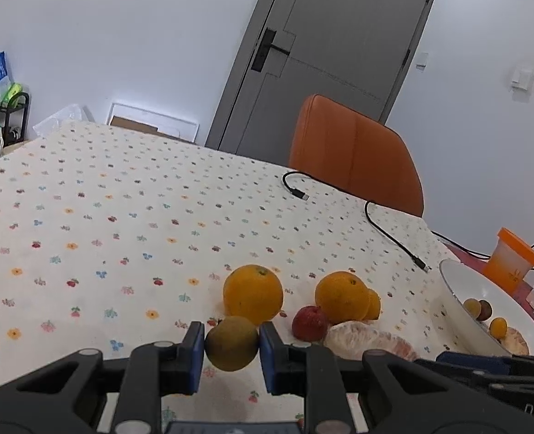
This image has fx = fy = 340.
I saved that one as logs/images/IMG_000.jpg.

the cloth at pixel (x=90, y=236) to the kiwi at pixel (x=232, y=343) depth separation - 0.1 metres.
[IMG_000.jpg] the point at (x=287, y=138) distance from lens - 1.8 metres.
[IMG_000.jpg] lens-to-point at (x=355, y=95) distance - 1.8 metres.
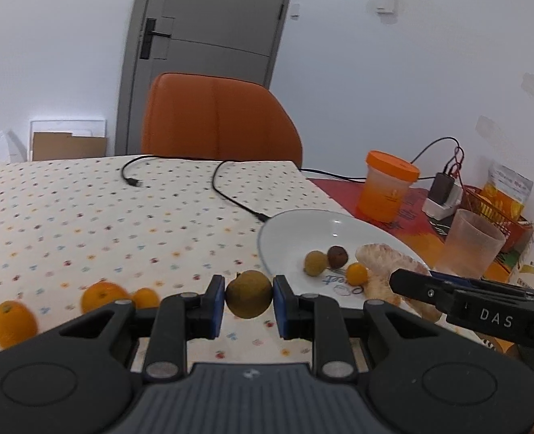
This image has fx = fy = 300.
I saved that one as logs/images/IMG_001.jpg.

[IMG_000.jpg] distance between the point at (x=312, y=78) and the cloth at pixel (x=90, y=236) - 1.7 metres.
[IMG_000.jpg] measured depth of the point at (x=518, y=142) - 1.0 metres.
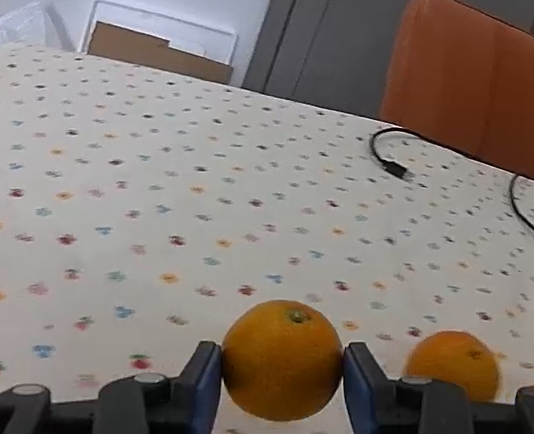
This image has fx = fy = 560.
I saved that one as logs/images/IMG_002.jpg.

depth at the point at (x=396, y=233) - 0.4 metres.
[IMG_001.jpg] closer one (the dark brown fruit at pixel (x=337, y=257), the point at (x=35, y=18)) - The dark brown fruit at pixel (x=337, y=257).
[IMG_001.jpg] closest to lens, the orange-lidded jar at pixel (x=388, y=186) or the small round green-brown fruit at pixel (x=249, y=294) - The small round green-brown fruit.
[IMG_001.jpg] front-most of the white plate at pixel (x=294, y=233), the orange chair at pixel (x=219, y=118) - The white plate.
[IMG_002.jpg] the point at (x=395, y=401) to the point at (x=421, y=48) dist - 0.6 metres.
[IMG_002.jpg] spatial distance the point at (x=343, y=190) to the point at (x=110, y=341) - 0.2 metres.
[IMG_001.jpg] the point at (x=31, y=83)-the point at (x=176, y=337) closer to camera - The point at (x=176, y=337).
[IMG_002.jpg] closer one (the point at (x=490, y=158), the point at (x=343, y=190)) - The point at (x=343, y=190).
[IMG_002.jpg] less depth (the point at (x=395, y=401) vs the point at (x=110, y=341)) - The point at (x=395, y=401).
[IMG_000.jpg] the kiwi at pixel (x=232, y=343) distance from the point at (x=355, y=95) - 1.9 metres.
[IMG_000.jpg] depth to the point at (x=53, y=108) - 1.5 metres.
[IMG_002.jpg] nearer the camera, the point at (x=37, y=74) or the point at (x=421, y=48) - The point at (x=37, y=74).
